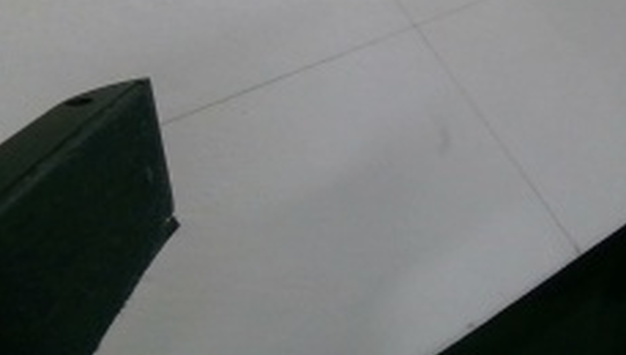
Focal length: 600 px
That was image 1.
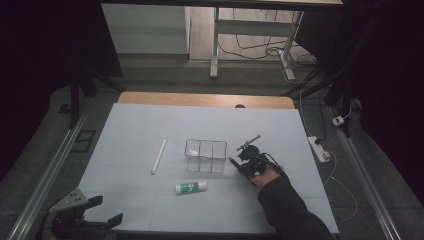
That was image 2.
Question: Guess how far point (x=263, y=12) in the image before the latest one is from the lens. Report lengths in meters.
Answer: 0.225 m

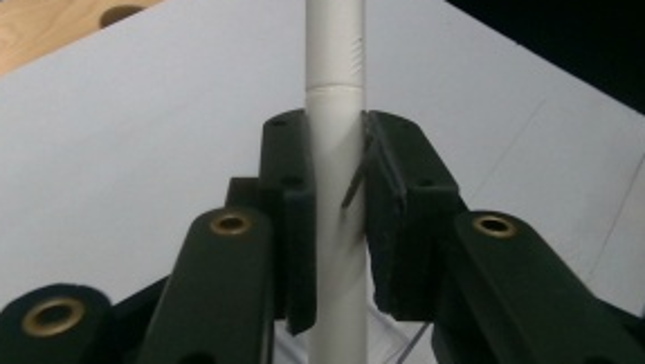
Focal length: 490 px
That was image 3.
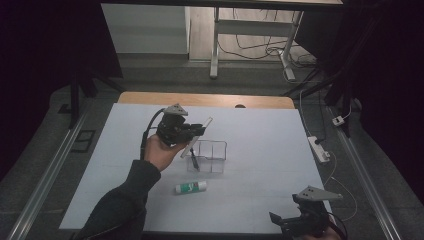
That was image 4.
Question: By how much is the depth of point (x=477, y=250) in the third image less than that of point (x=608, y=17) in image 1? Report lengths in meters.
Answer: 0.174 m

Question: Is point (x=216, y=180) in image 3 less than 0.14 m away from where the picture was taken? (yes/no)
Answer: No

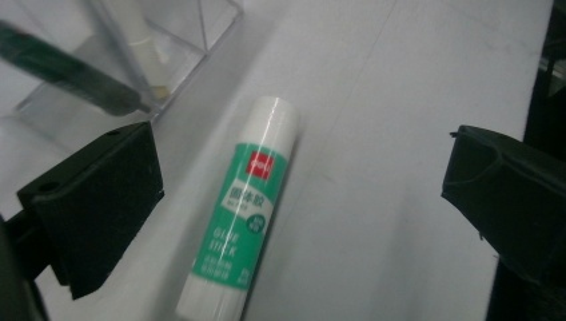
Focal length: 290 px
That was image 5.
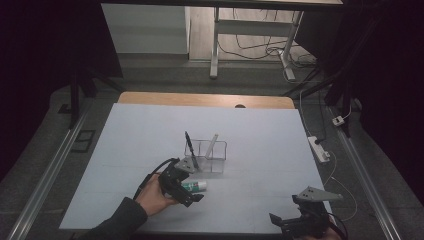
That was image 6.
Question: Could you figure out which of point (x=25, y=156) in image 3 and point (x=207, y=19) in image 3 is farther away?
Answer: Point (x=207, y=19) in image 3

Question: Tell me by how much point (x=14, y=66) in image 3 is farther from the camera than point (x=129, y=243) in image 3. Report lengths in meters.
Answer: 0.084 m

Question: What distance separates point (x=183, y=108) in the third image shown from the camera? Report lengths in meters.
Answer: 0.347 m

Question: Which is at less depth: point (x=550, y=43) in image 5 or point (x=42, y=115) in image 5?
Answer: Point (x=42, y=115) in image 5

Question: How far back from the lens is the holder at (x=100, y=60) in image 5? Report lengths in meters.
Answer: 0.155 m

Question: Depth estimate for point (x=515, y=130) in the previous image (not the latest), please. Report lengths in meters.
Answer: 0.180 m

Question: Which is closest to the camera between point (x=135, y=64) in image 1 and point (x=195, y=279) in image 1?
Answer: Point (x=195, y=279) in image 1

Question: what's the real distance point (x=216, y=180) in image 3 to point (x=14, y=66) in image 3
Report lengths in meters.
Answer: 0.190 m

